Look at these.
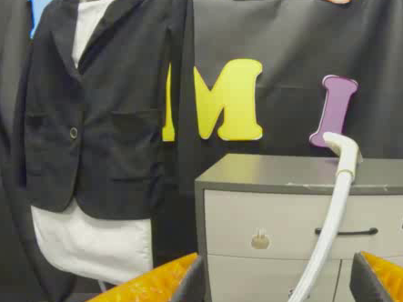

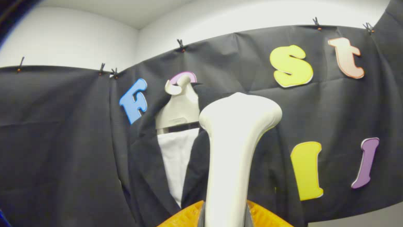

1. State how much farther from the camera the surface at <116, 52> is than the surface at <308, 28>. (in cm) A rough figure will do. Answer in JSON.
{"value_cm": 93}
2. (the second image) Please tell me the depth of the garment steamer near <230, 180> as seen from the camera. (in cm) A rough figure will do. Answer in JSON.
{"value_cm": 11}
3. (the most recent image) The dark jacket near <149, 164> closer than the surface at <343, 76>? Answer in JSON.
{"value": true}
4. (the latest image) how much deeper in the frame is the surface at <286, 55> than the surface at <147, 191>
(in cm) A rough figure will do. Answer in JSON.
{"value_cm": 35}
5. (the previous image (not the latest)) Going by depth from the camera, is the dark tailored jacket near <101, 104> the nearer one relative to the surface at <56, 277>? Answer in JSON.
{"value": true}
